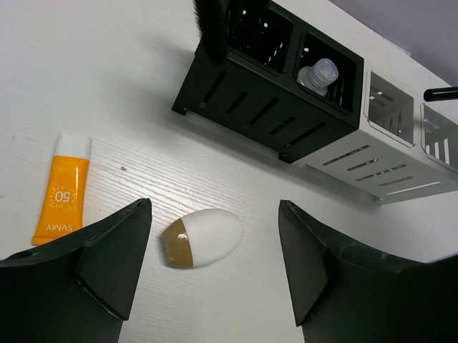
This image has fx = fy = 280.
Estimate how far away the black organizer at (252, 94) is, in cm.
32.6
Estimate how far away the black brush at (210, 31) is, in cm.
23.9
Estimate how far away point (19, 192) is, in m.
0.282
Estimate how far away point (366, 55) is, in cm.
56.6
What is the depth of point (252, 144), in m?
0.403
